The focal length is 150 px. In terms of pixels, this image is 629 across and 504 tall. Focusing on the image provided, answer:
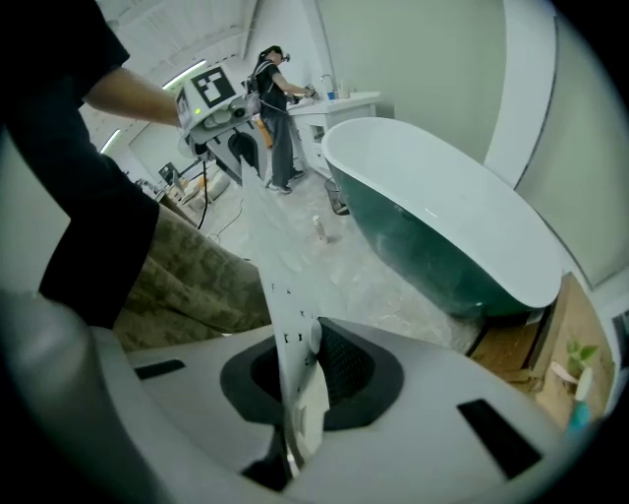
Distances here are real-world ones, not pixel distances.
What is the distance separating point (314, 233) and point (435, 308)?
102.0cm

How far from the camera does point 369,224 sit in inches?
29.67

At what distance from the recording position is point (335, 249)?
1103 mm

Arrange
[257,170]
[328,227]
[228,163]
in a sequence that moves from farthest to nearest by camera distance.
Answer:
[328,227]
[257,170]
[228,163]

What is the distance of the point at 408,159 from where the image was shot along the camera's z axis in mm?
779

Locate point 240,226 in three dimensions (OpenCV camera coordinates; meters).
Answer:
(-0.826, -0.192, 1.531)

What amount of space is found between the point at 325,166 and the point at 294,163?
777 millimetres

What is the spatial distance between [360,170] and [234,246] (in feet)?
4.306

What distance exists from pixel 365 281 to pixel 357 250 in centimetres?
23.6

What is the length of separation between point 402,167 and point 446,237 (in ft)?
2.237

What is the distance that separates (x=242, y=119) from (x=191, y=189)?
261.3cm

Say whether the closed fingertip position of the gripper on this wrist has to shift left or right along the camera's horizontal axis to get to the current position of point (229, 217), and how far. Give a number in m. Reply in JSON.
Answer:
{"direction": "left", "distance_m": 1.067}

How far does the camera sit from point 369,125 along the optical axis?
777 millimetres

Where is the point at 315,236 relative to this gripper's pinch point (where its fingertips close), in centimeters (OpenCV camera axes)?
(1.3, -11.6, 111.0)

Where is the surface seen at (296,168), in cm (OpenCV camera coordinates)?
(-24.8, -99.1, 182.1)

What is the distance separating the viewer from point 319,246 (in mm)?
1154

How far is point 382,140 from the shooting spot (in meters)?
0.804

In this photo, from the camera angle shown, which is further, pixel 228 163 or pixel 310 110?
pixel 310 110

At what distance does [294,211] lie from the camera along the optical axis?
1.462m

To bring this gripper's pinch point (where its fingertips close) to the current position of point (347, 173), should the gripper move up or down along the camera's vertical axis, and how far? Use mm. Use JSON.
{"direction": "up", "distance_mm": 339}

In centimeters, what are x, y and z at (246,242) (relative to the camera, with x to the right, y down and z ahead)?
(-67.6, -1.6, 137.7)

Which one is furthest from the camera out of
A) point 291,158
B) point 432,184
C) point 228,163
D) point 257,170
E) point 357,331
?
point 291,158

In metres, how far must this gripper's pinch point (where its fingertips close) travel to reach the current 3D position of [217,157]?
0.240

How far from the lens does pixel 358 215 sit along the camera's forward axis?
0.769 m

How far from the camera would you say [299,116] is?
1079 millimetres

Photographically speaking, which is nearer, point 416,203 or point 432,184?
point 432,184
